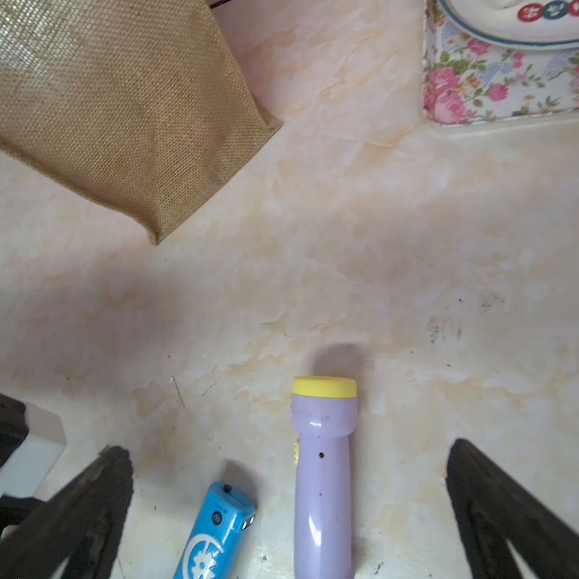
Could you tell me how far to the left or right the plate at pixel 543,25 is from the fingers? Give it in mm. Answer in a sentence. In the left-right direction, the plate at pixel 543,25 is displaced from the claw by 203 millimetres to the right.
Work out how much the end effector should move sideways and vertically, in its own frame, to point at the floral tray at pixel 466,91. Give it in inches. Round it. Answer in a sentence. Aligning the claw with the floral tray at pixel 466,91 in the gripper frame takes 6 inches to the right and 4 inches up.
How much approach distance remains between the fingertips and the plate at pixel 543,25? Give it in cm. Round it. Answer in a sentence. Depth-wise, along the approach, the plate at pixel 543,25 lies in front of the fingers by 26 centimetres.
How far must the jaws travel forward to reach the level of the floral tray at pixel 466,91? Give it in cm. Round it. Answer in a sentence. The gripper's remaining advance to be level with the floral tray at pixel 466,91 is 25 centimetres.
